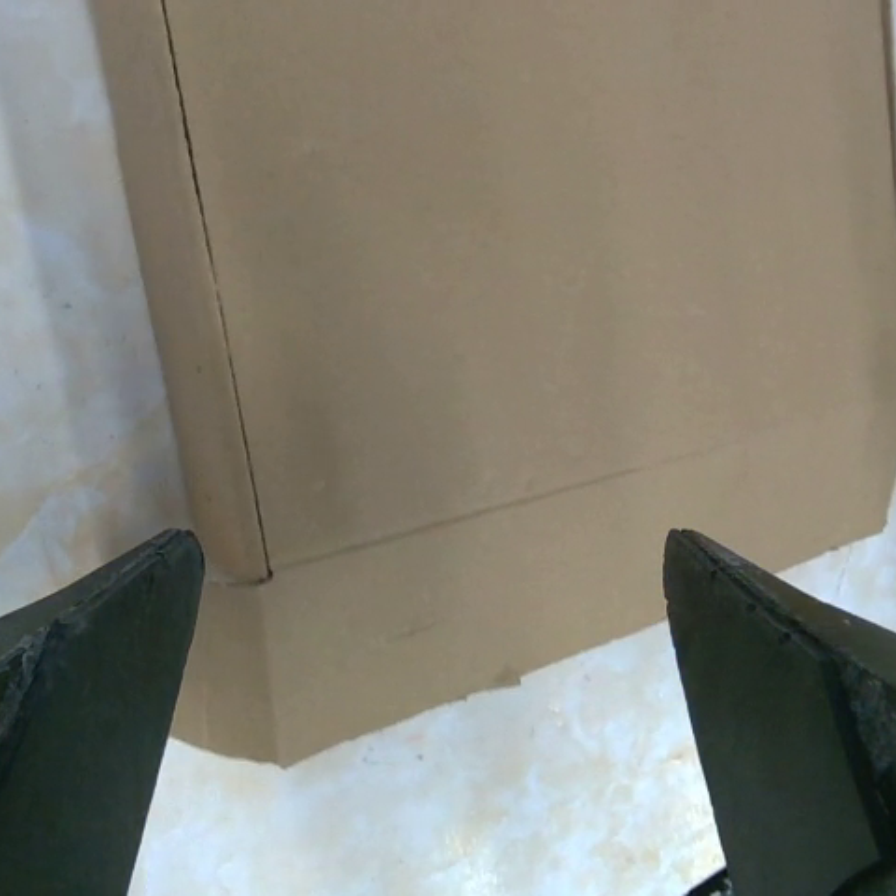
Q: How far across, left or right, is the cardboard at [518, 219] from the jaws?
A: Right 24 millimeters
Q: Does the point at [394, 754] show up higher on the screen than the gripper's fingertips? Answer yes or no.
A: No
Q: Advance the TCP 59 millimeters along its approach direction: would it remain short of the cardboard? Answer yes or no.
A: Yes
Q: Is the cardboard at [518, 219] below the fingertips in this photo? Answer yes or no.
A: No
